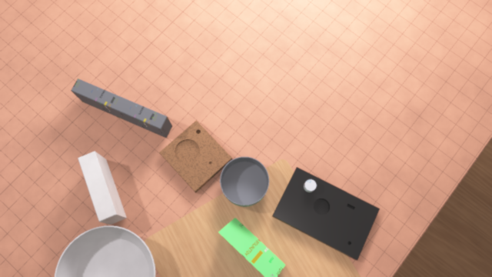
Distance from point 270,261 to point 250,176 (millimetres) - 123 millimeters
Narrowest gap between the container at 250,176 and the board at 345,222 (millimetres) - 22 millimeters
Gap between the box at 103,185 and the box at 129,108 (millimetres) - 65 millimeters
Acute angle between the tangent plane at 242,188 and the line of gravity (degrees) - 90 deg
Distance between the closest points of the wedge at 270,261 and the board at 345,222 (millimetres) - 37 millimeters
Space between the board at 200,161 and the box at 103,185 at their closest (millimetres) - 77 millimeters
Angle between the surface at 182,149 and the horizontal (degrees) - 0 deg
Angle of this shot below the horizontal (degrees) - 74 deg
